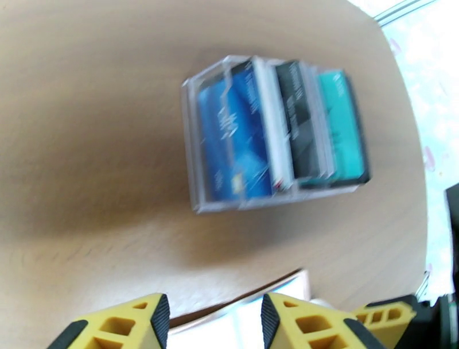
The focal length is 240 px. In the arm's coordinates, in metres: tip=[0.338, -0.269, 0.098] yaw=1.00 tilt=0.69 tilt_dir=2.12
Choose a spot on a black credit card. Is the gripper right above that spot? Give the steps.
Black credit card: at (303, 147)
Where the gripper would land: (180, 261)
Gap right in the image ≈ 0.065 m
Gap up in the image ≈ 0.077 m
Image right, in the arm's axes = (cos(yaw), sin(yaw)) = (cos(1.00), sin(1.00)) = (0.540, 0.841)
Image up, in the arm's axes = (-sin(yaw), cos(yaw)) = (-0.841, 0.540)
Move = gap right × image right + gap up × image up = 0.065 × (0.540, 0.841) + 0.077 × (-0.841, 0.540) = (-0.030, 0.096) m
New position = tip + move = (0.338, -0.269) + (-0.030, 0.096) = (0.308, -0.173) m
Distance to move = √((-0.030)² + 0.096²) = 0.101 m
Lined up (within 0.02 m)? 0.101 ≥ 0.02, so no
